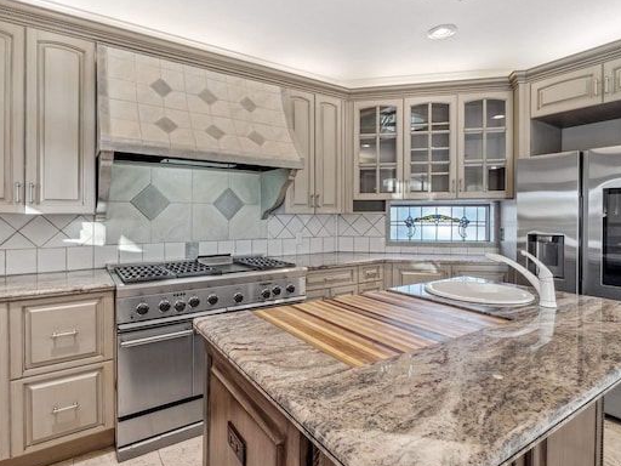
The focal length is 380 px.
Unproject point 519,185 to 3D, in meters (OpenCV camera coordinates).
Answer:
(1.58, -0.36, 2.89)

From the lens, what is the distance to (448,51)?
3005 mm

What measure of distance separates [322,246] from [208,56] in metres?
1.95

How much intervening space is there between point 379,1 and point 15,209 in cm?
243

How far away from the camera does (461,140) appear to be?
3.36 metres

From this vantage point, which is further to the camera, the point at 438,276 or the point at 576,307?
the point at 438,276

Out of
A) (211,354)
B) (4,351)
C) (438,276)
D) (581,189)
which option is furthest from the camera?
(438,276)

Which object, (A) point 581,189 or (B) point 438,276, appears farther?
(B) point 438,276

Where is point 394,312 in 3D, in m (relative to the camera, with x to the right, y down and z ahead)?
(0.31, 0.29, 1.38)

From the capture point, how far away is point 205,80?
259cm

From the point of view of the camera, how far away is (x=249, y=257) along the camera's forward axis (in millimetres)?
3123

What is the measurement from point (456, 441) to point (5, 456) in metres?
2.24

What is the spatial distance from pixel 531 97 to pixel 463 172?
0.76 metres

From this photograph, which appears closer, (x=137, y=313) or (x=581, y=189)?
(x=137, y=313)

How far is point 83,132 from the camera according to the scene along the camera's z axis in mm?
2235

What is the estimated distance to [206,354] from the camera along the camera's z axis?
1311mm

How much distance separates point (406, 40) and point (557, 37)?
1058 millimetres

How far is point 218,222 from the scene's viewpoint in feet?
10.1

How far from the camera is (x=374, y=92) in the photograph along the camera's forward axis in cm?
350

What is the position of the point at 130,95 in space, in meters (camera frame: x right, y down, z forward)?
(-1.09, -0.83, 2.26)

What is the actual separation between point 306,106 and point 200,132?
1.15m

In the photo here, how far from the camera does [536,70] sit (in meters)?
3.00

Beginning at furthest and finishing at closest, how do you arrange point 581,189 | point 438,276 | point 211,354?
point 438,276 > point 581,189 > point 211,354
